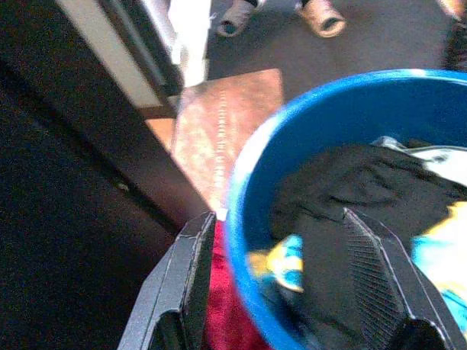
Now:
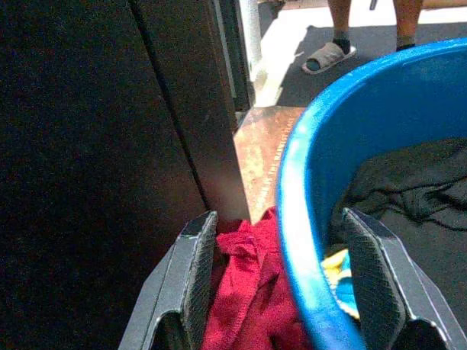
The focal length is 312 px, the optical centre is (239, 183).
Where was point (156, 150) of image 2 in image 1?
[138, 229]
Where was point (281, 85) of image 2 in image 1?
[205, 57]
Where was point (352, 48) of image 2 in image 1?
[261, 0]
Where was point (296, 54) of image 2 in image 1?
[210, 17]
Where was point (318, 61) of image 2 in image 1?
[232, 22]
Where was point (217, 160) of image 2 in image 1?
[176, 197]
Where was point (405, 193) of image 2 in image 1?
[310, 198]
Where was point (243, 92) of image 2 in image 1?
[171, 77]
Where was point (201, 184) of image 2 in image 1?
[171, 223]
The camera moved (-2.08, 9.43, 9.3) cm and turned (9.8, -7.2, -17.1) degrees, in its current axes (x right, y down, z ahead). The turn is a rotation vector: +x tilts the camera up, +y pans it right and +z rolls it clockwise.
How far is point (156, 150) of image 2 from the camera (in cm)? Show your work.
Same point in image 1: (138, 229)
Lens distortion: small
With the camera's turn undone = (138, 229) rotated by (-9.8, 7.2, 17.1) degrees = (160, 256)
Shift in y = 256 - 150 = 106 px
Pixels from centre = 256 - 183 = 73 px
Depth = (focal length × move down - pixels from centre × move ahead) / shift = (312 × 9.43 - 73 × 9.3) / 106 = (2942.16 - 678.9) / 106 = 2263.26 / 106 = 21.4 cm
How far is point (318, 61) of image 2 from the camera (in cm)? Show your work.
Same point in image 1: (232, 22)
Lens distortion: small
With the camera's turn undone = (232, 22) rotated by (-9.8, 7.2, 17.1) degrees = (308, 93)
Shift in y = 93 - 61 = 32 px
Pixels from centre = 93 - 183 = -90 px
Depth = (focal length × move down - pixels from centre × move ahead) / shift = (312 × 9.43 - (-90) × 9.3) / 32 = (2942.16 - (-837)) / 32 = 3779.16 / 32 = 118.1 cm
